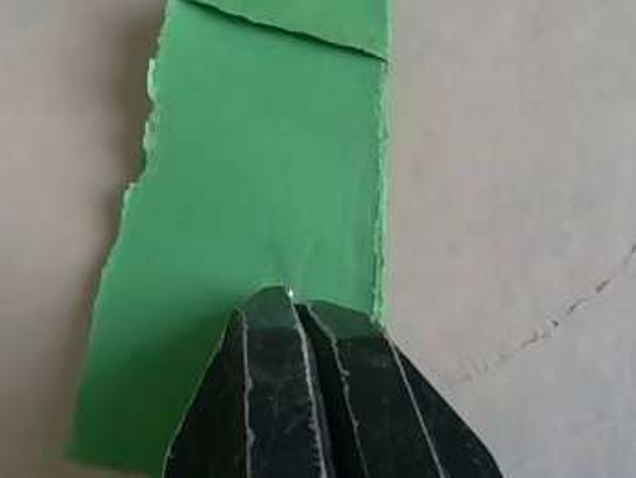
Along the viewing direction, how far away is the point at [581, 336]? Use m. 0.116
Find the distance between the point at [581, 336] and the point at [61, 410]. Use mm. 79
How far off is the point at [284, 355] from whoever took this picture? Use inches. 3.0
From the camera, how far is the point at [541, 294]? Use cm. 11.8
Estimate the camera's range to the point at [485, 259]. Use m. 0.118
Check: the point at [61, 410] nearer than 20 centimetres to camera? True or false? True
